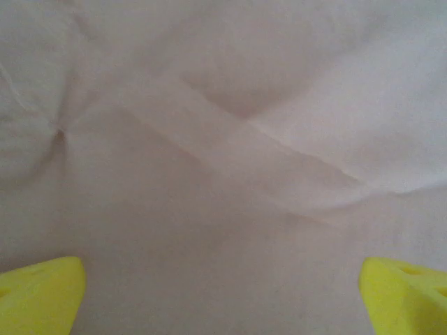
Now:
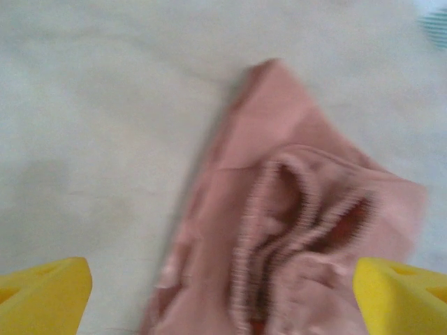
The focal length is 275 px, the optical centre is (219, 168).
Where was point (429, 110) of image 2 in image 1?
out of view
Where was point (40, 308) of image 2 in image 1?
on the gripper
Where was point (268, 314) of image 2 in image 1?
out of view
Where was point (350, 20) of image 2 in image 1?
out of view
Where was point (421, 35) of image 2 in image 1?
out of view
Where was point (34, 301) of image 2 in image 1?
on the gripper
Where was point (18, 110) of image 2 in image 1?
out of view
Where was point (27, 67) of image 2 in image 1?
out of view
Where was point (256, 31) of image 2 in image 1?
out of view
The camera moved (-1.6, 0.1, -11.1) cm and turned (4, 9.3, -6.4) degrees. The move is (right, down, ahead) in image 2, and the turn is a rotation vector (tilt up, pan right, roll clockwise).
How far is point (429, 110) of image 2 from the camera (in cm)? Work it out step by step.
In image 1: out of view, so can't triangulate
Depth by eye ≈ 47.2 cm
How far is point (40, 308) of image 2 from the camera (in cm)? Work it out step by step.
In image 1: it moves with the camera, so can't triangulate
Depth by eye ≈ 7.0 cm
